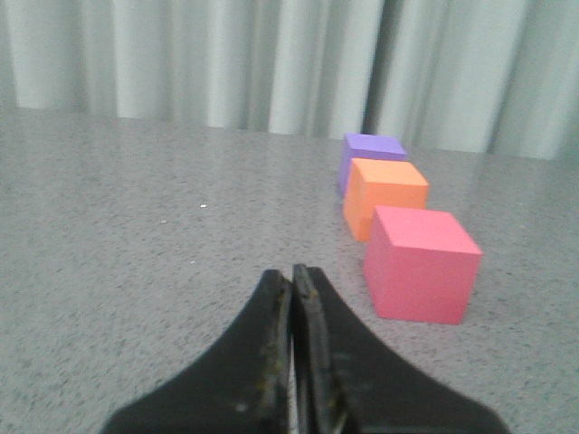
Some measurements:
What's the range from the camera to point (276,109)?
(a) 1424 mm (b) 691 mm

(b)

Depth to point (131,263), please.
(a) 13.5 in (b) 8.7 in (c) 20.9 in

(a)

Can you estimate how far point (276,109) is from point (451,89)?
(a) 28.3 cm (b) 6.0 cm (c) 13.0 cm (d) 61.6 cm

(a)

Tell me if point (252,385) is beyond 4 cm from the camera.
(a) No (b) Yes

(b)

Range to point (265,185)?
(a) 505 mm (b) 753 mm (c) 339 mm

(a)

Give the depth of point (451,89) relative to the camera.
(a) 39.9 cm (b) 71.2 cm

(b)

